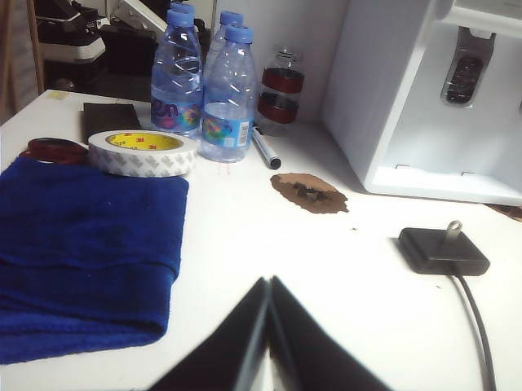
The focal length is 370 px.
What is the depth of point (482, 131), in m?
0.485
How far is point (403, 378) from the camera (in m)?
0.268
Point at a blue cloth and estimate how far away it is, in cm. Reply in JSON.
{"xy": [91, 236], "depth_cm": 28.6}
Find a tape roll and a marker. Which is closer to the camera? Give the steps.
Tape roll: pixel (145, 154), depth ≈ 38.8 cm
Marker: pixel (272, 160), depth ≈ 50.3 cm
Comparison: 38.8 < 50.3
Closer to the camera: tape roll
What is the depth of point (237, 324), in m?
0.078
